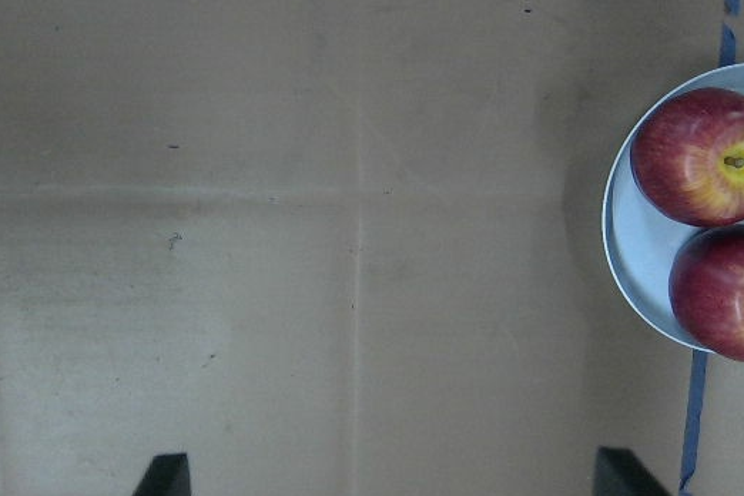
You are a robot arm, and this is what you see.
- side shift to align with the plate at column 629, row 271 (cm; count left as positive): -17.3
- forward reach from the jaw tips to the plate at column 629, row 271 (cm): 26.6
